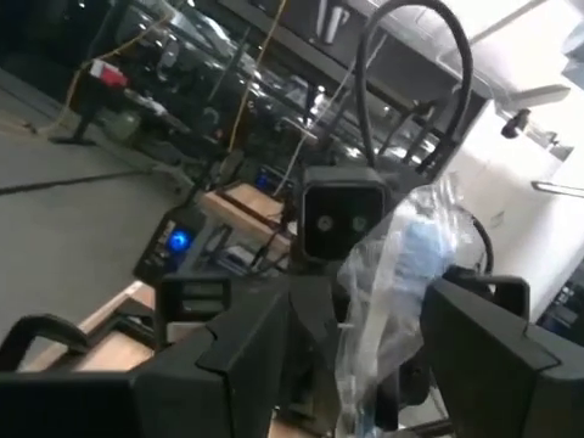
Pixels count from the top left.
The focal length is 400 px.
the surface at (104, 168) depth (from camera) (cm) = 399.3
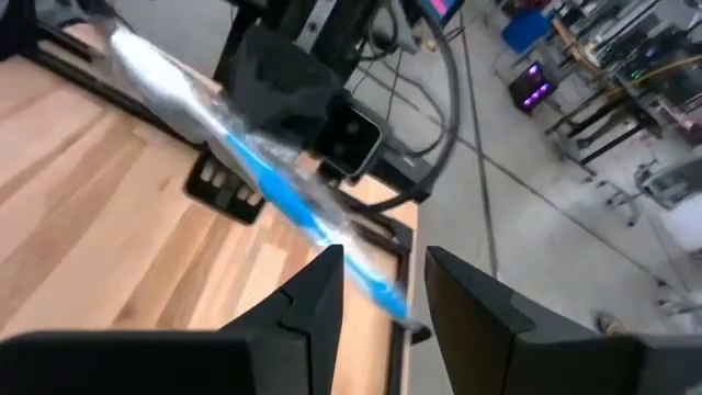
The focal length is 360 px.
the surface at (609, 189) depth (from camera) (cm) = 487.0
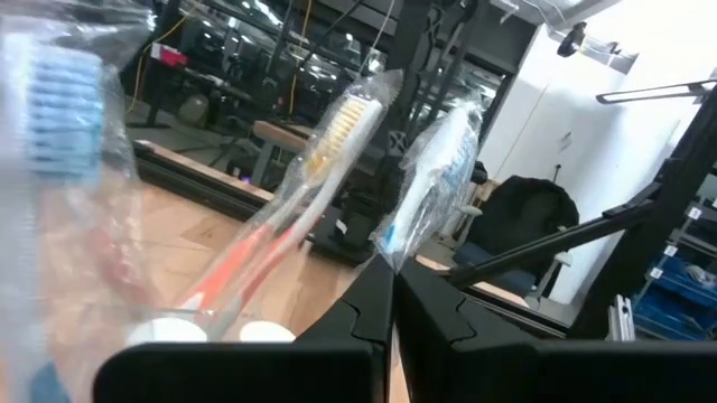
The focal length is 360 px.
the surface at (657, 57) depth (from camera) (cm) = 351.9
